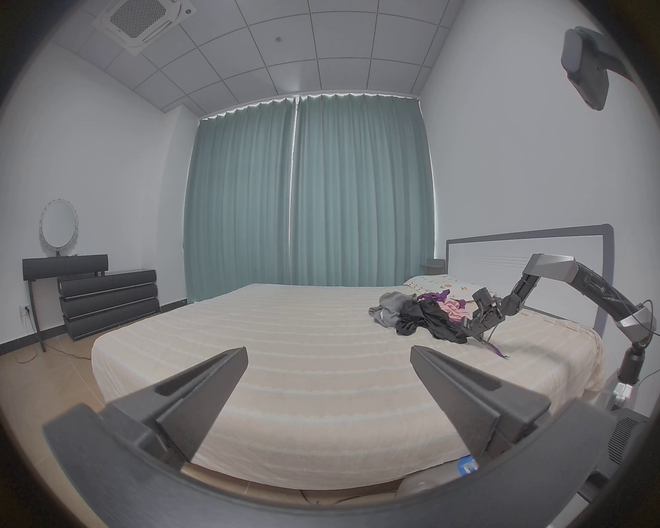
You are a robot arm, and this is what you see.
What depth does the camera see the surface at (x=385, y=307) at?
30.2 in.
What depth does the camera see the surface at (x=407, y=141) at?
72.7 in.
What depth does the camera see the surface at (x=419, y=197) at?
74.8 in.
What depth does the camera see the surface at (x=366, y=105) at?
72.3 in.
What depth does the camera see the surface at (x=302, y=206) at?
78.0 in.
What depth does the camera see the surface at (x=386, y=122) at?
72.6 in.
